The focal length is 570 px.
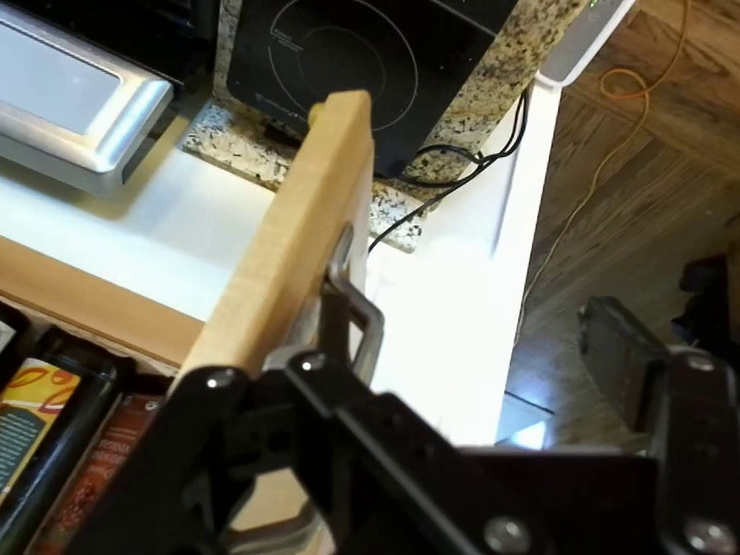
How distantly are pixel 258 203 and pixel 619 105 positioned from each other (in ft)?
4.412

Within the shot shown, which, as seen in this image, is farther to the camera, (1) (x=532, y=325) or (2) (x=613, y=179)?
(1) (x=532, y=325)

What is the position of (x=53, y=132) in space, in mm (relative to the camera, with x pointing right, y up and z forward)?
(-391, 180, 699)

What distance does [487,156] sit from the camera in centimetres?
97.5

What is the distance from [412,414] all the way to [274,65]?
2.470ft

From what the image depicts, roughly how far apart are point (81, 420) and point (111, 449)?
0.036 m

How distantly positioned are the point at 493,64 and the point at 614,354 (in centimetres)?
65.8

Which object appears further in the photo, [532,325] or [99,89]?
[532,325]

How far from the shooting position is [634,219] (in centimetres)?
210.7

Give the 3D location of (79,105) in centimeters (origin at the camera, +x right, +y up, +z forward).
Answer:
(-37.1, 22.0, 72.3)

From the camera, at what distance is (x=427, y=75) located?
71.3 centimetres

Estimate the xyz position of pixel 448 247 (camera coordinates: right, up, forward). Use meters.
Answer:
(0.137, 0.053, 0.990)

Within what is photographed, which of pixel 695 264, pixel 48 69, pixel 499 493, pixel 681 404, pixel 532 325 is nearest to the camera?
pixel 499 493

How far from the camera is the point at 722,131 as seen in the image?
172.9 centimetres

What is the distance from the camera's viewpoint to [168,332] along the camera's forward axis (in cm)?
44.8

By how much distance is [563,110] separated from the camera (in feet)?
5.958

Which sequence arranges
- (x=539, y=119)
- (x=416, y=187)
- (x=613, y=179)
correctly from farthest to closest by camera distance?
(x=613, y=179) → (x=539, y=119) → (x=416, y=187)

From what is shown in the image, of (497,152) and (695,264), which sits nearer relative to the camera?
(497,152)

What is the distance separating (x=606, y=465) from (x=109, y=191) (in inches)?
29.93

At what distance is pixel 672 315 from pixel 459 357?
1930 millimetres

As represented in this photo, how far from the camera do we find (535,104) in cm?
125.0

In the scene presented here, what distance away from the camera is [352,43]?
70.4 cm

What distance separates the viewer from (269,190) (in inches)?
36.22
